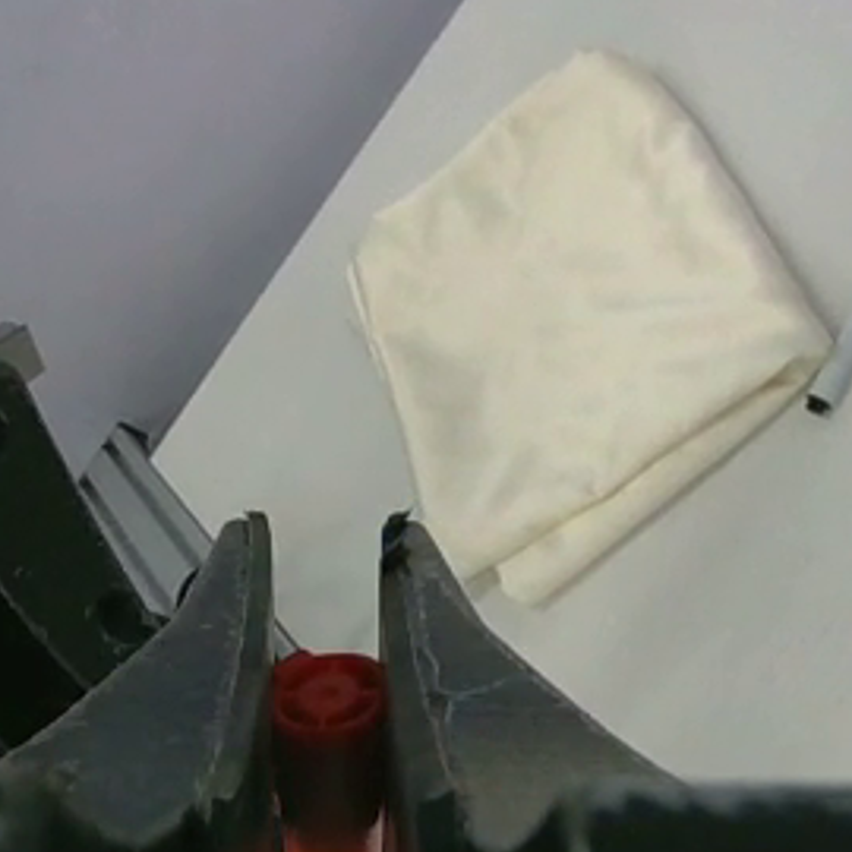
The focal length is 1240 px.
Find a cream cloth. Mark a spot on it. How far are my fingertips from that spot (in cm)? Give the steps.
Where the fingertips would meet: at (335, 538), depth ≈ 14.9 cm
Cream cloth: at (585, 317), depth ≈ 56.1 cm
Ahead = object depth − fingertip depth = 56.1 − 14.9 = 41.2 cm
Right of the fingertips ≈ 10.9 cm
Down from the fingertips ≈ -5.4 cm
Straight-line distance = √(ahead² + right² + down²) = √(41.2² + 10.9² + (-5.4)²) = 43.0 cm
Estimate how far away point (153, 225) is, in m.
0.79
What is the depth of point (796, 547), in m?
0.46
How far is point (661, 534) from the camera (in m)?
0.50
